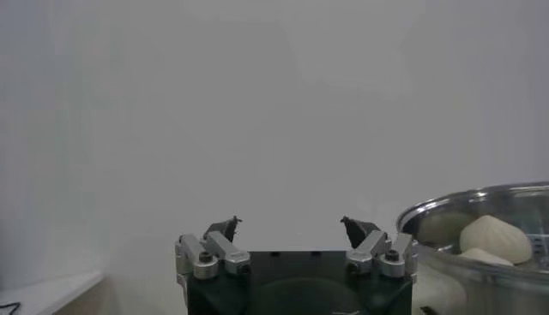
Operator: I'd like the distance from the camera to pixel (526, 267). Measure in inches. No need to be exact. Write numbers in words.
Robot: Thirteen inches.
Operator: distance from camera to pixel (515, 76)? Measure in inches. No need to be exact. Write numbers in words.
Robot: Twenty-three inches.
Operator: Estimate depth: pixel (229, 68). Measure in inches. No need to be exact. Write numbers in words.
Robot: Twenty-four inches.
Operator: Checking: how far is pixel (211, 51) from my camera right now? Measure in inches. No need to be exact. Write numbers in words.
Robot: Twenty-three inches.
